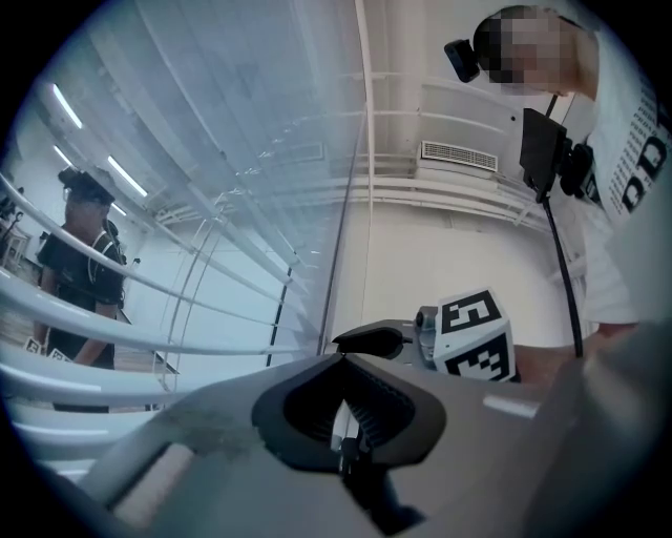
The scene depth at the spot at pixel (418, 257) is 1.69 m.
The distance between the lens and the spot at pixel (431, 249) is 1.73 m.
From the viewpoint of this photo, the spot at pixel (453, 233) is 1.82 m away.
Measured point to point, the spot at pixel (424, 152) and the spot at pixel (378, 157) are 0.61 m apart.
Of the pair the spot at pixel (424, 152) and the spot at pixel (421, 194), the one farther out is the spot at pixel (421, 194).
